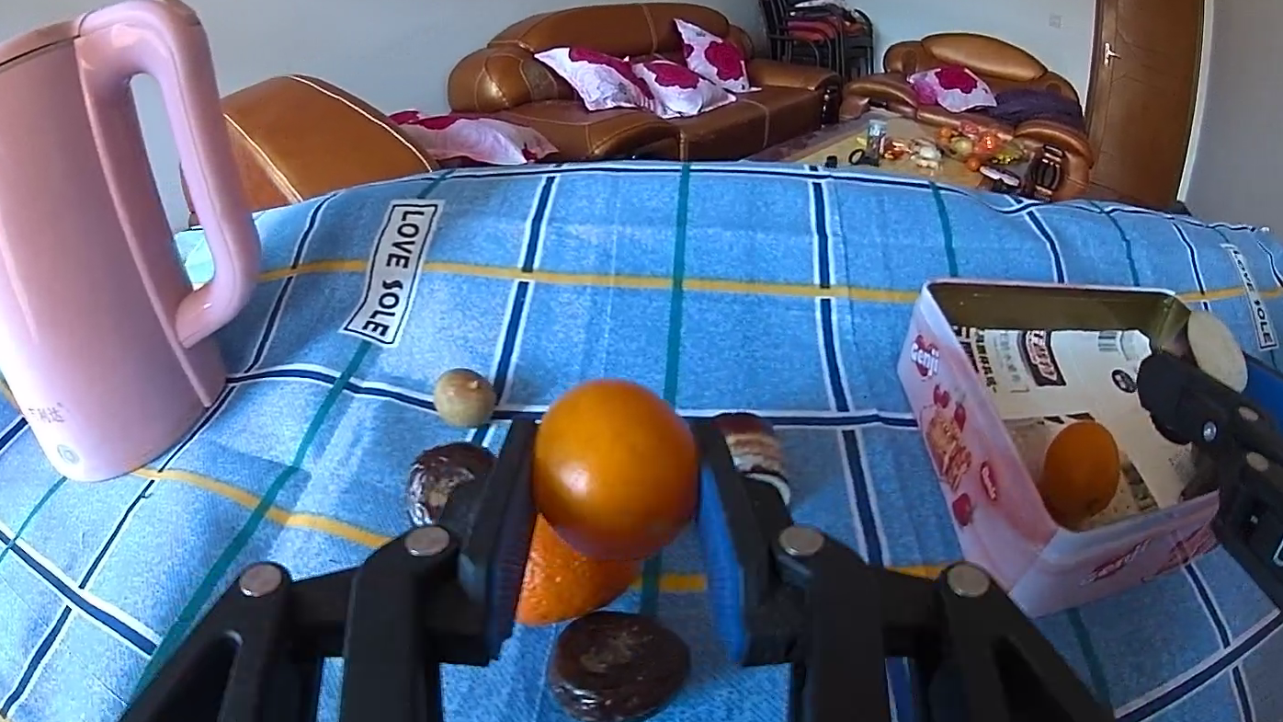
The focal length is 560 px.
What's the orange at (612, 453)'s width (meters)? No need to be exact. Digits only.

0.03

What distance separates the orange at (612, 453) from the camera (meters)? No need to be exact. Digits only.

0.10

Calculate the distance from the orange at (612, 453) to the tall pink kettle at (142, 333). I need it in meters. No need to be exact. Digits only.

0.25

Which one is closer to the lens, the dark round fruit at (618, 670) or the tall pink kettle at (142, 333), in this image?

dark round fruit

